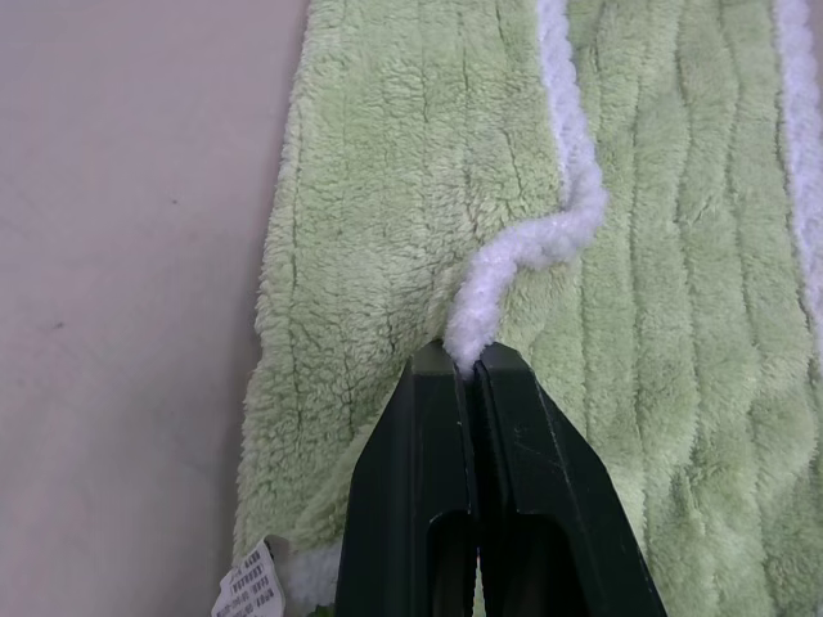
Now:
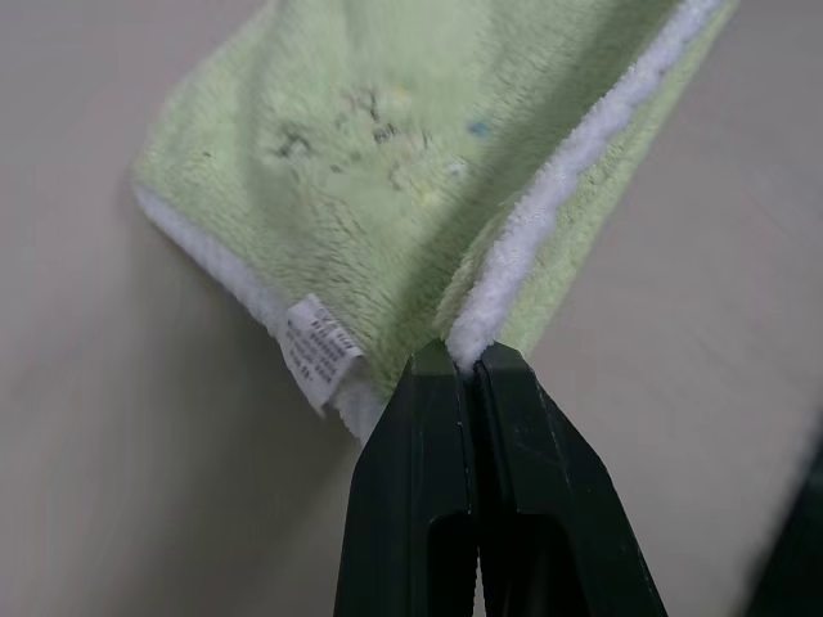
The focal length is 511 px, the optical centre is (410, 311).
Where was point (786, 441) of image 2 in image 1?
out of view
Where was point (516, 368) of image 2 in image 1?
on the gripper
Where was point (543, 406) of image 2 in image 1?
on the gripper
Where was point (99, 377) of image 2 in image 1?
out of view
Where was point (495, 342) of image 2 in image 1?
on the gripper
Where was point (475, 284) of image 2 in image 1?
moved
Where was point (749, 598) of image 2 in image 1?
out of view
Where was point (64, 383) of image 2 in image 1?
out of view
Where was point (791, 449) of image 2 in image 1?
out of view
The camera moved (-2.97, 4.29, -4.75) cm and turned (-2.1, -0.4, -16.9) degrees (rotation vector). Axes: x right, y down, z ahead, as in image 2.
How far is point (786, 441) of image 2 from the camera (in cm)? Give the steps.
Match in image 1: out of view, so can't triangulate
Depth ≈ 14.5 cm
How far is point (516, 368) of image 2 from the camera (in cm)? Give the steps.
Match in image 1: it moves with the camera, so can't triangulate
Depth ≈ 7.9 cm
